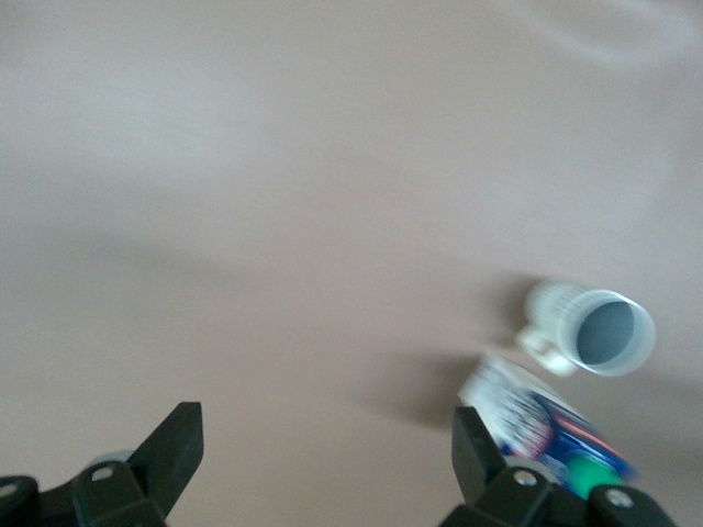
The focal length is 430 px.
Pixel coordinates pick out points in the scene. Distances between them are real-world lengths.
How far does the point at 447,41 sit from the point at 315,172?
212 mm

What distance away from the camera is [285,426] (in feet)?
1.811

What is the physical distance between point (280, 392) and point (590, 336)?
38.8 cm

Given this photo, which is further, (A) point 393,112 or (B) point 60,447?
(B) point 60,447

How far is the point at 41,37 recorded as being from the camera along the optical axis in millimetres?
492

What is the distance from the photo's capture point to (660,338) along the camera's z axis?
0.523 metres

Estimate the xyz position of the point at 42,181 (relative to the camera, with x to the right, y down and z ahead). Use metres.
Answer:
(-0.382, -0.106, 0.516)

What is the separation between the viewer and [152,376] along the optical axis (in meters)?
0.546

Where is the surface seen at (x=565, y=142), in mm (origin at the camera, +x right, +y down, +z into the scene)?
(245, -147, 493)

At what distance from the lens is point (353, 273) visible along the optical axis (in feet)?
1.711

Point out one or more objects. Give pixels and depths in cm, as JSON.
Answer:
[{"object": "milk", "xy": [546, 419], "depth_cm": 40.3}, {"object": "cup", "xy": [602, 332], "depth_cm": 49.6}]

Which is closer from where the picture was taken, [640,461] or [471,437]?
[471,437]

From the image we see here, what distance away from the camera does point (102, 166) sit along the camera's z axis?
20.12 inches

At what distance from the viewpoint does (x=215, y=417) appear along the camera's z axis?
0.553 metres

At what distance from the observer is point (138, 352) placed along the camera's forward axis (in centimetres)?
54.3

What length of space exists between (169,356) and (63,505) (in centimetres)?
47.7

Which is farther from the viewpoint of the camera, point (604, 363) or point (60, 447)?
point (60, 447)

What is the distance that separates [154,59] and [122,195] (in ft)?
0.539
